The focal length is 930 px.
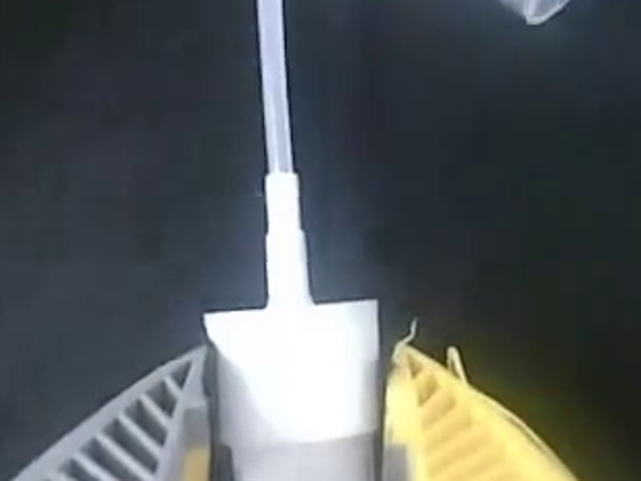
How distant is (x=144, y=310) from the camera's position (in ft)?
0.504

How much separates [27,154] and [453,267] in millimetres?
72

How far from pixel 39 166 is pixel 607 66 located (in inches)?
3.64

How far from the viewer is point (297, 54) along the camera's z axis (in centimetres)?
14.9

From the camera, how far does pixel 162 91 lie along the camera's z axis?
0.152m

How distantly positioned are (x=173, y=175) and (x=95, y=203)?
0.014m

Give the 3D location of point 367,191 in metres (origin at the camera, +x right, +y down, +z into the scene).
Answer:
(0.008, -0.008, 0.149)

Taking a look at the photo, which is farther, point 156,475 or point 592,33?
point 592,33

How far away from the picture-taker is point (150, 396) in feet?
0.391

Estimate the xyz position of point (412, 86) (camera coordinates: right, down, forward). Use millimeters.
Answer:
(15, -24, 147)

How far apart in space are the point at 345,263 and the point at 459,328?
21 mm

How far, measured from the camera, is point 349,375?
12.3cm

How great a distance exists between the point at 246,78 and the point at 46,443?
69mm

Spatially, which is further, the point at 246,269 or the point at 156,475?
the point at 246,269

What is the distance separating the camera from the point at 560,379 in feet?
0.476

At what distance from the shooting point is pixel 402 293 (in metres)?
0.148

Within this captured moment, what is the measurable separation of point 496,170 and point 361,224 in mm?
23

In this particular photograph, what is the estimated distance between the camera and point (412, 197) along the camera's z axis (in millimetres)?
148

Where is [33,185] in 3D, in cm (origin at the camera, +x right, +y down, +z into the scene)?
(-4.7, -0.9, 15.5)

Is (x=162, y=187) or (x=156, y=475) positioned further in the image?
(x=162, y=187)

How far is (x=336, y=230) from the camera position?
14.9cm
